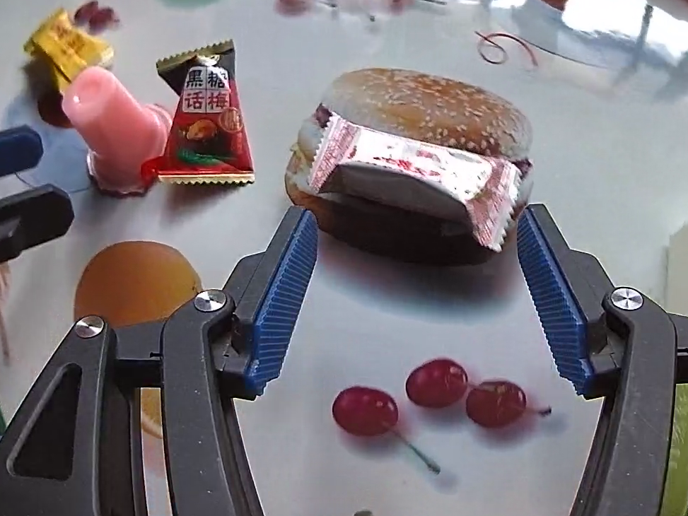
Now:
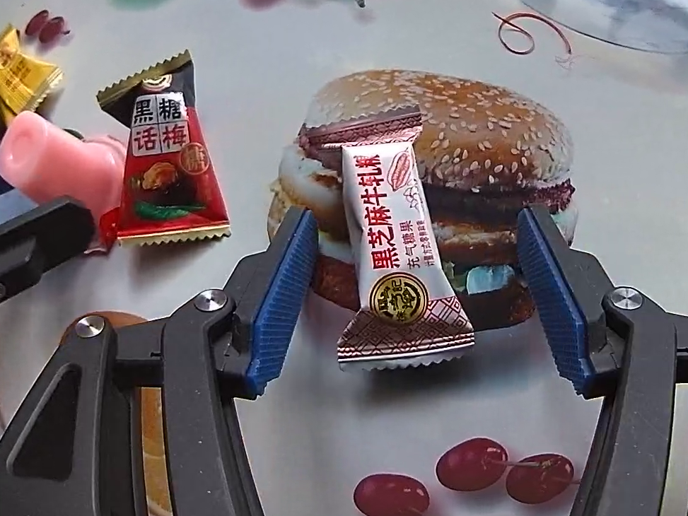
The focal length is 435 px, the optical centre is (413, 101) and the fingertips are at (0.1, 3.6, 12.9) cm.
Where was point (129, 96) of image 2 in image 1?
[183, 66]
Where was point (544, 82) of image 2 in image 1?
[513, 85]
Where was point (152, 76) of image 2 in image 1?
[204, 54]
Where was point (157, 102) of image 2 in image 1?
[206, 73]
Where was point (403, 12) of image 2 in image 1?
[404, 27]
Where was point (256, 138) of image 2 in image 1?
[282, 111]
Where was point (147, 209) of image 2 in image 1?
[188, 155]
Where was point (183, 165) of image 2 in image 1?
[222, 123]
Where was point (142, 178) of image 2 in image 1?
[187, 130]
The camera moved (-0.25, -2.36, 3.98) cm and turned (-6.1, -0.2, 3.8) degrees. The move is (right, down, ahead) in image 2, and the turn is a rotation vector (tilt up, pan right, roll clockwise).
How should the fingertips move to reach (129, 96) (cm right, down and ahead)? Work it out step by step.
Same point in image 1: (183, 66)
Lens distortion: large, but it has little effect on this depth
Without the rotation = (183, 66) rotated by (6.1, 0.2, -3.8) degrees = (179, 35)
Shift in y = 35 - 96 = -61 px
Pixels from centre = 35 - 101 = -66 px
Depth = (focal length * move down - pixels from centre * move ahead) / shift = (435 * (-2.36) - (-66) * 3.98) / (-61) = (-1026.6 - (-262.68)) / (-61) = -763.92 / (-61) = 12.5 cm
Right of the camera ≈ -9.6 cm
Down from the camera ≈ -0.2 cm
Offset = (right, down, depth) - fingertips = (-9.6, -0.2, 12.5) - (0.1, 3.6, 12.9) = (-9.7, -3.8, -0.4) cm
Is that point where the fingertips would close? no
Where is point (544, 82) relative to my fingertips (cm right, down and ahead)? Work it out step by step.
Same point in image 1: (513, 85)
Lens distortion: small
Without the rotation = (513, 85) rotated by (6.1, 0.2, -3.8) degrees = (513, 32)
Shift in y = 32 - 82 = -50 px
Pixels from centre = 32 - 101 = -69 px
Depth = (focal length * move down - pixels from centre * move ahead) / shift = (435 * (-2.36) - (-69) * 3.98) / (-50) = (-1026.6 - (-274.62)) / (-50) = -751.98 / (-50) = 15.0 cm
Right of the camera ≈ 4.7 cm
Down from the camera ≈ -0.7 cm
Offset = (right, down, depth) - fingertips = (4.7, -0.7, 15.0) - (0.1, 3.6, 12.9) = (4.6, -4.3, 2.1) cm
Is that point where the fingertips would close? no
